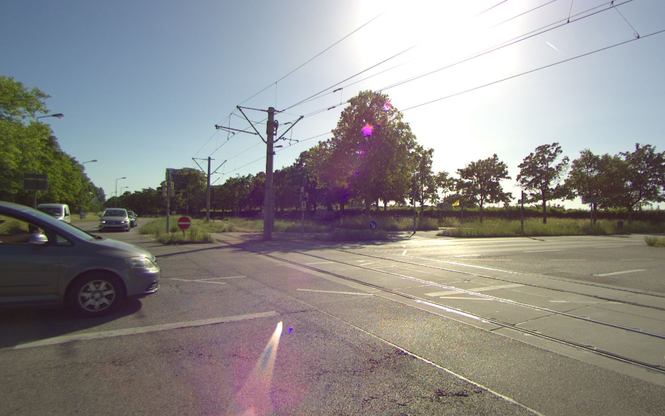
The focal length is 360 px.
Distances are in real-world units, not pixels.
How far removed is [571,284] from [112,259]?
9.22m

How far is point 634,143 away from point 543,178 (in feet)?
59.0

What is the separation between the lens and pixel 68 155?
73.6m

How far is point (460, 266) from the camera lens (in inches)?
415

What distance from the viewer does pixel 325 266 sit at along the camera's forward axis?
9.58 meters

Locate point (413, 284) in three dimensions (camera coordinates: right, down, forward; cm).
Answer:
(173, 156, 761)

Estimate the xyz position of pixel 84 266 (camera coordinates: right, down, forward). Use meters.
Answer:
(-3.43, 0.78, 4.97)

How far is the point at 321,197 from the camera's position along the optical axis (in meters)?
59.1

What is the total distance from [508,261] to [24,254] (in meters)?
12.0

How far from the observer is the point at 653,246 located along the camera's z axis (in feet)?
59.7

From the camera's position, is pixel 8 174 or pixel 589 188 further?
pixel 589 188

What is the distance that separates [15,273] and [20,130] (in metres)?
28.4

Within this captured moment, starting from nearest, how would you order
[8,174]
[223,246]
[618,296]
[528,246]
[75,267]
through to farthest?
1. [75,267]
2. [618,296]
3. [223,246]
4. [528,246]
5. [8,174]

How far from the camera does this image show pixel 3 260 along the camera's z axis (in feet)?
14.7

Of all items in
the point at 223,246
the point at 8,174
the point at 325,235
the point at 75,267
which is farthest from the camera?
the point at 8,174

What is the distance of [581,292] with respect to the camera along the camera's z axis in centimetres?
734

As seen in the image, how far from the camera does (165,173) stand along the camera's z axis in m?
20.5

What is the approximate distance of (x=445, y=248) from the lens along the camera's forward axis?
15.7m

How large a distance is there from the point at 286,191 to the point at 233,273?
58.3m

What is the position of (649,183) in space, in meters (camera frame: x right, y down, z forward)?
(47.76, -3.45, 53.57)

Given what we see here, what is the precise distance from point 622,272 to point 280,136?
15.5m

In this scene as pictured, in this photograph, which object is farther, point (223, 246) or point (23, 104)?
point (23, 104)

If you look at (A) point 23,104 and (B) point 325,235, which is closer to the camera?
(B) point 325,235
